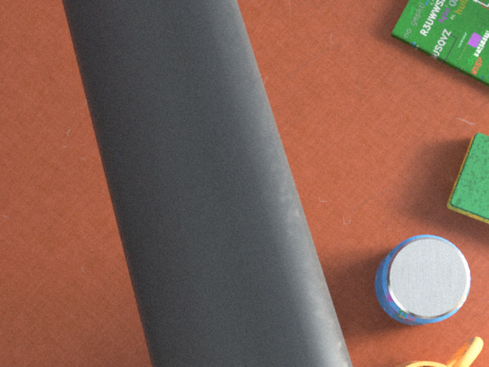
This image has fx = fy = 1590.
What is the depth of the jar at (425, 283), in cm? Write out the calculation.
Actual span ≈ 6.9 cm
Opposite edges: (391, 250), (454, 312)
Apparent span = √((454 − 391)² + (312 − 250)²) = 88 px
Depth = focal length × actual span ÷ apparent span = 1590 × 6.9 ÷ 88 = 124.7 cm
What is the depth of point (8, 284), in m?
1.37
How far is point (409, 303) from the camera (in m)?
1.23
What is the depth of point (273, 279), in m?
0.56
